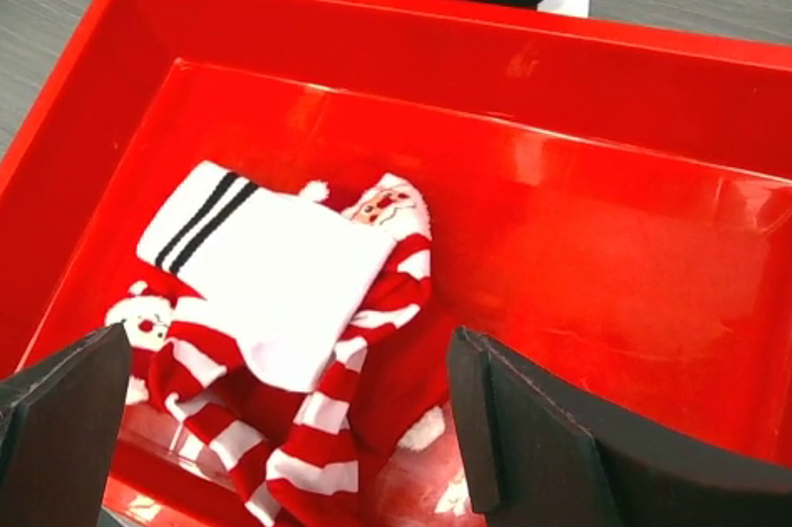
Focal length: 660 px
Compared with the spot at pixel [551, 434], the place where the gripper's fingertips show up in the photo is higher.
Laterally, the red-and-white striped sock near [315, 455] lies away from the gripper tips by 0.9 centimetres to the right.
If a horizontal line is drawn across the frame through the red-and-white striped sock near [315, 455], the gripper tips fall above it.
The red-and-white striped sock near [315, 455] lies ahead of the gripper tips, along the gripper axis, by 3.5 centimetres.
